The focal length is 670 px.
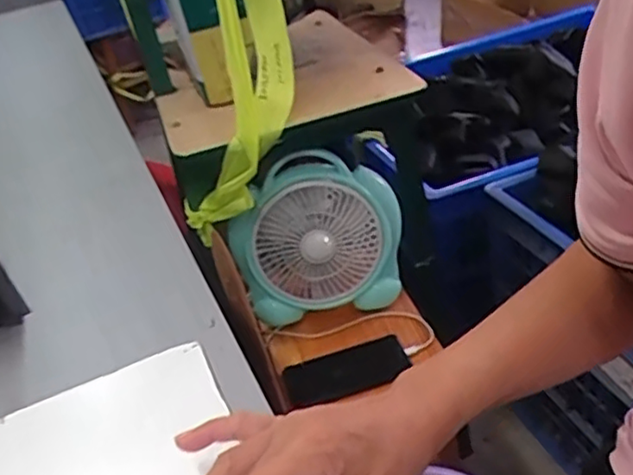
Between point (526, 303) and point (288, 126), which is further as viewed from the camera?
point (288, 126)

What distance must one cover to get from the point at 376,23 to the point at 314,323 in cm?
111.0

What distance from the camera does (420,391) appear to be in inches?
15.71

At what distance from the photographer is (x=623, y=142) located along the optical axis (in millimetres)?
301

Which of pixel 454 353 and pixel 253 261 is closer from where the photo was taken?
pixel 454 353

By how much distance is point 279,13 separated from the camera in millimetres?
849

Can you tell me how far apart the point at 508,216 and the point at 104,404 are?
782mm

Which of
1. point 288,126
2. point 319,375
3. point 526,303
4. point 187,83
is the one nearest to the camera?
point 526,303

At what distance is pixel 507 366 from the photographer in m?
0.418

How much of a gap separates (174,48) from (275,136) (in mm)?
356

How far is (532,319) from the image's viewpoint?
437 millimetres

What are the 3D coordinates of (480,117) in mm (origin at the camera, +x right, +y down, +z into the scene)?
(342, -251, 1401)

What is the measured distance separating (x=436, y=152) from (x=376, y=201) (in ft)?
1.317

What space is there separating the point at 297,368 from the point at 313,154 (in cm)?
29.1

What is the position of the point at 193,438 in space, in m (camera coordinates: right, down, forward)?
(-0.075, 0.123, 0.411)

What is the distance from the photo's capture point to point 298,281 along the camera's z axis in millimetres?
968

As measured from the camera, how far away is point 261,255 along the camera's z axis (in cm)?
94.4

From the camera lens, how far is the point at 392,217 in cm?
96.3

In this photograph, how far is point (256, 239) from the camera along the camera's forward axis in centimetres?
92.9

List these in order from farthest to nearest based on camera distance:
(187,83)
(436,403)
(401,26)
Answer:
(401,26), (187,83), (436,403)

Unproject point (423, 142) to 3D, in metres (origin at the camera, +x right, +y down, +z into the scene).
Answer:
(0.208, -0.185, 1.304)

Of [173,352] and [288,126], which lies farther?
[288,126]

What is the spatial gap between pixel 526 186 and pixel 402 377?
76.7 cm
